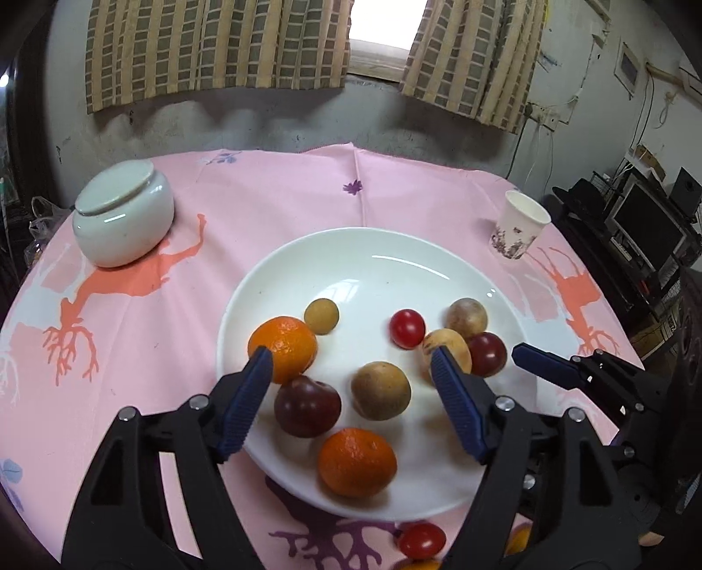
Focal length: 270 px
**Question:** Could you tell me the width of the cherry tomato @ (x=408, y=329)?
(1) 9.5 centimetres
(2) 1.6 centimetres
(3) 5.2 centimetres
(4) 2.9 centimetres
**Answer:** 4

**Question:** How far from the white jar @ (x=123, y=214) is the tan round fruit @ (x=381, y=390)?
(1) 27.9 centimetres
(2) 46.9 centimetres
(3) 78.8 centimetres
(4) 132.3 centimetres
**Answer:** 1

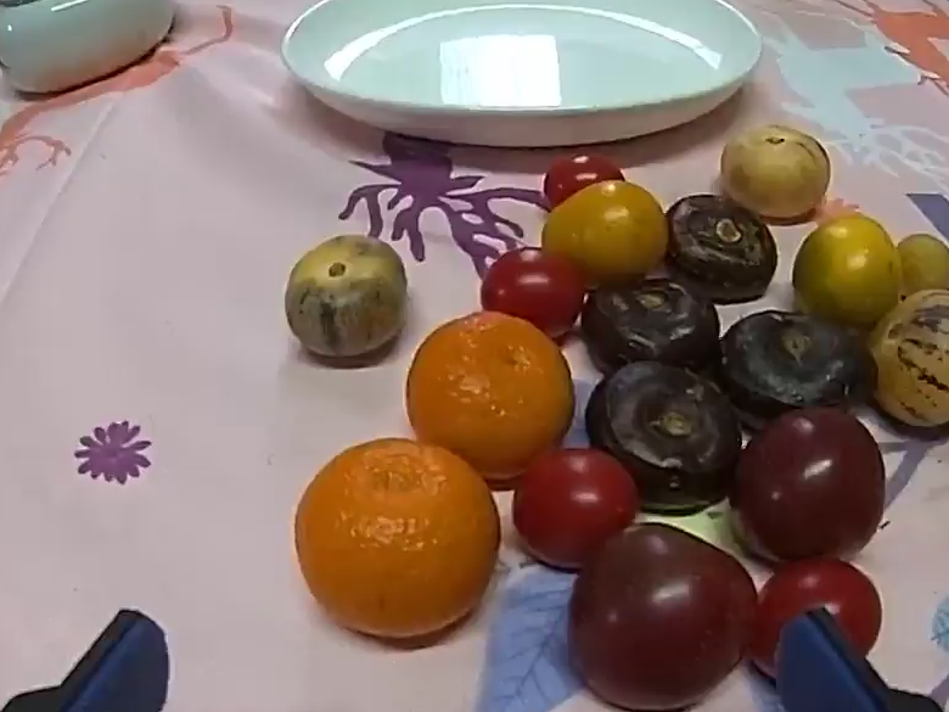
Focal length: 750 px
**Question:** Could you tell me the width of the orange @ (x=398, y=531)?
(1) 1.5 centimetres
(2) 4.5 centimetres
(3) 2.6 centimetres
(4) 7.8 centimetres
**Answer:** 2

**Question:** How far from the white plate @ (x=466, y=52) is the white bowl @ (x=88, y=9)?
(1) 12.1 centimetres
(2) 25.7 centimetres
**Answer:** 2

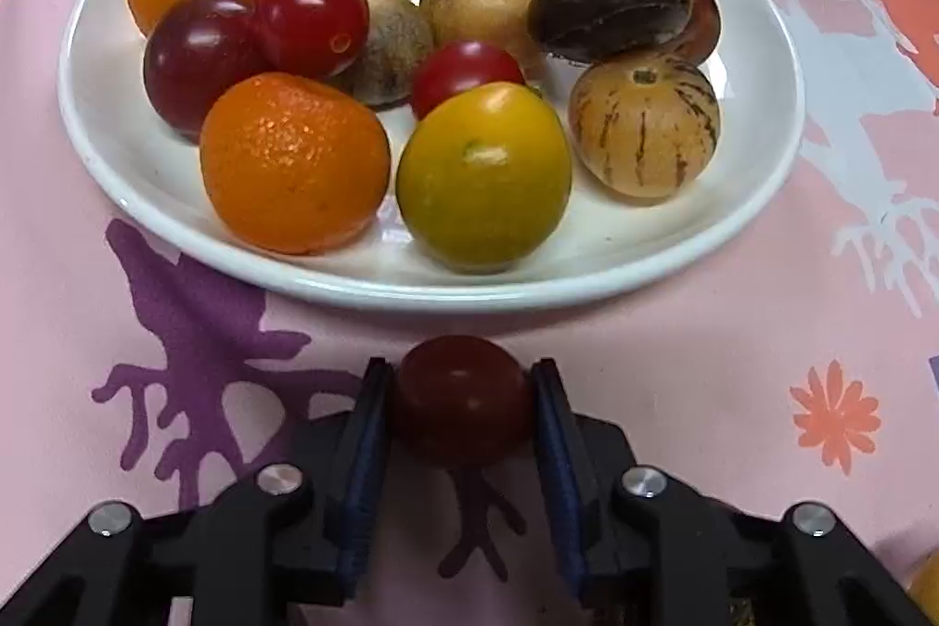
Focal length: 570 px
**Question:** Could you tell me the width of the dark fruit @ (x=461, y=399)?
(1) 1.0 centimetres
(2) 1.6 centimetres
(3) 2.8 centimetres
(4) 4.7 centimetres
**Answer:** 3

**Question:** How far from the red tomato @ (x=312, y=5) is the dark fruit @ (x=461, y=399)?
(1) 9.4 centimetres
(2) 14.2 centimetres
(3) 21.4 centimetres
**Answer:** 1

